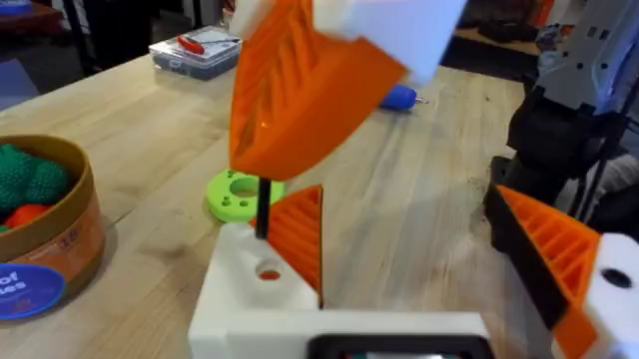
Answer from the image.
What is the depth value of the spot at (401, 251)?
Options: 389mm | 195mm | 1543mm | 775mm
Answer:
389mm
Depth to the spot at (33, 92), please.
Options: 1402mm | 2698mm
Answer:
1402mm
Looking at this photo, what's the depth of the spot at (114, 213)?
Options: 393mm | 101mm | 774mm | 200mm
Answer:
393mm
